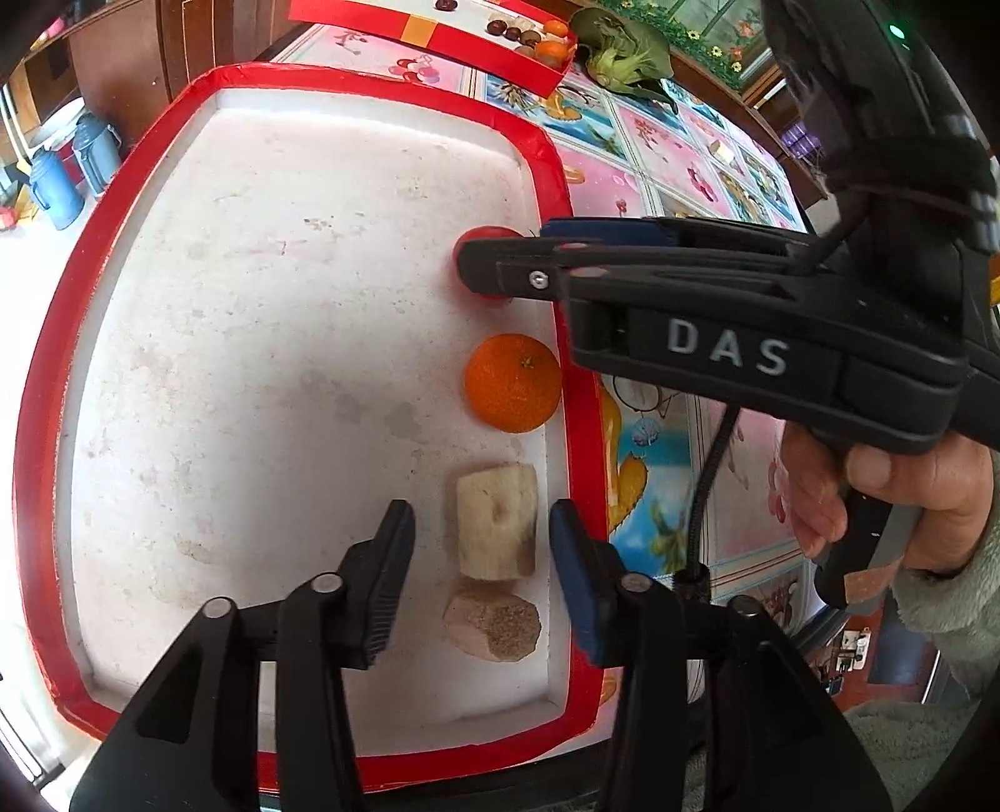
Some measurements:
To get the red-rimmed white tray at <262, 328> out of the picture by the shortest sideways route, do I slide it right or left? left
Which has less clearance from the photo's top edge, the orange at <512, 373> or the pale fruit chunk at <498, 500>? the orange
